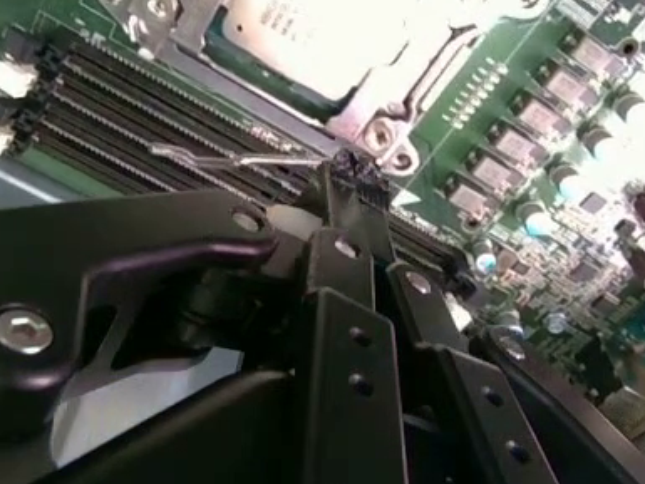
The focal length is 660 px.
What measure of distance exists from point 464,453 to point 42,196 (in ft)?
0.519

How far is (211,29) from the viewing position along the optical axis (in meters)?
0.174

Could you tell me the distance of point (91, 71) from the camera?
183mm

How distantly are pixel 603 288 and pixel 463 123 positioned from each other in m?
0.081

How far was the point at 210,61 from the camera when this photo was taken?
0.180 m

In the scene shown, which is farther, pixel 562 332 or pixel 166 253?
pixel 562 332

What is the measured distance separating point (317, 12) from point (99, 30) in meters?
0.061

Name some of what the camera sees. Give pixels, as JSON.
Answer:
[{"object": "thin wire lever", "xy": [218, 161]}]

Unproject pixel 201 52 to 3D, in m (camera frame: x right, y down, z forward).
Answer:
(-0.033, -0.051, 0.178)

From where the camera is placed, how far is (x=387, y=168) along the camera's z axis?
0.201 meters

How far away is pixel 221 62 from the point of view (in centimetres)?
18.1

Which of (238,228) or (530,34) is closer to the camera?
(238,228)

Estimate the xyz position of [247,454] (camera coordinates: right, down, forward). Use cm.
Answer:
(-0.9, 2.4, 7.5)

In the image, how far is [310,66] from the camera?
17.7 centimetres

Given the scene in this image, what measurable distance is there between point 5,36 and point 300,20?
76 millimetres

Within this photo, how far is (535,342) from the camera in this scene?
240 millimetres

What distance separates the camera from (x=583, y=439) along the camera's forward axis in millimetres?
103

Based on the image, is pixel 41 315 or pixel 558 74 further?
pixel 558 74
